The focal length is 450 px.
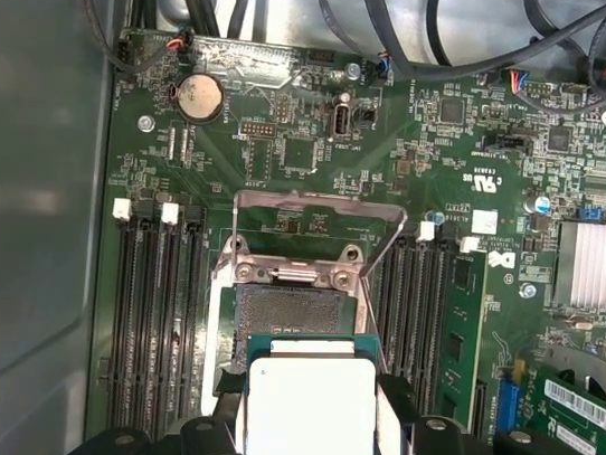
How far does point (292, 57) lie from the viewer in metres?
0.211

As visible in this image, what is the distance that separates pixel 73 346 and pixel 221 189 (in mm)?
95

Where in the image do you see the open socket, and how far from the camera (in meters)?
(290,311), 0.212 meters

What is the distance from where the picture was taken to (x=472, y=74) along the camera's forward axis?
0.222 metres

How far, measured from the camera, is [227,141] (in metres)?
0.208

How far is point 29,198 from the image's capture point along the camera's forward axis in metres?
0.137

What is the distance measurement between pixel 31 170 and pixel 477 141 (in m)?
0.196

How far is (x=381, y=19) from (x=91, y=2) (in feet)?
0.360

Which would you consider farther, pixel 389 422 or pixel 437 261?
pixel 437 261

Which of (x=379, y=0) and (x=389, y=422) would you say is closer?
(x=389, y=422)

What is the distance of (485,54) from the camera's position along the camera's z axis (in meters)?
0.236

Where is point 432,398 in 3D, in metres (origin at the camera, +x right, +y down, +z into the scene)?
(0.064, 0.085, 0.221)

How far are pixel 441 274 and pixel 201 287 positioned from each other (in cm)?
11.6

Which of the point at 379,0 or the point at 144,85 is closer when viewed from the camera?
the point at 379,0

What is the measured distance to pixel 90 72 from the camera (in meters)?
0.178

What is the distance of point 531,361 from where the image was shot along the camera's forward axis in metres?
0.232

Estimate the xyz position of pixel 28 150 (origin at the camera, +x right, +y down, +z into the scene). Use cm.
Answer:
(-8.5, -2.4, 13.2)

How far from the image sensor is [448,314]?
21.6cm
